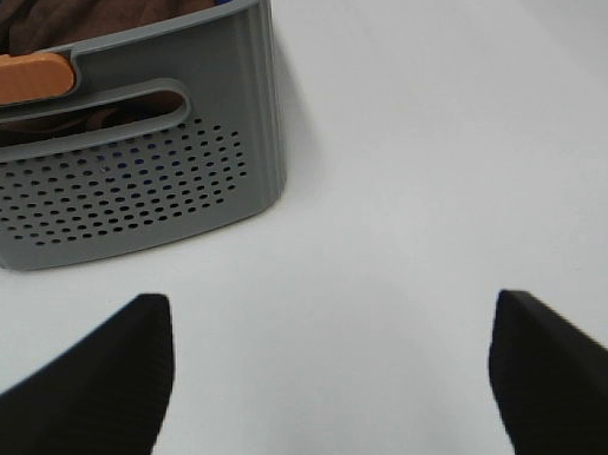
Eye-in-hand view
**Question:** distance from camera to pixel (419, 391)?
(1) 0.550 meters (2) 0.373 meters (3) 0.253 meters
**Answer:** (2) 0.373 meters

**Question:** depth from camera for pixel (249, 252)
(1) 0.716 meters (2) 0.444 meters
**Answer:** (2) 0.444 meters

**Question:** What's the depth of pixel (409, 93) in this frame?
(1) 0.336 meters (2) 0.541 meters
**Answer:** (2) 0.541 meters

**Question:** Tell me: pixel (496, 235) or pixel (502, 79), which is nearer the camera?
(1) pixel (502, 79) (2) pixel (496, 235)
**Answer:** (2) pixel (496, 235)

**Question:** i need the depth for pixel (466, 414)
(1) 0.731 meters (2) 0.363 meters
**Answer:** (2) 0.363 meters

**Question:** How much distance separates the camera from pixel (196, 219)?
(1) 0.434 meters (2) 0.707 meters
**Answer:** (1) 0.434 meters

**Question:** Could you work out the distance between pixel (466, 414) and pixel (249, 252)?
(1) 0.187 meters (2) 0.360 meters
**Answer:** (1) 0.187 meters

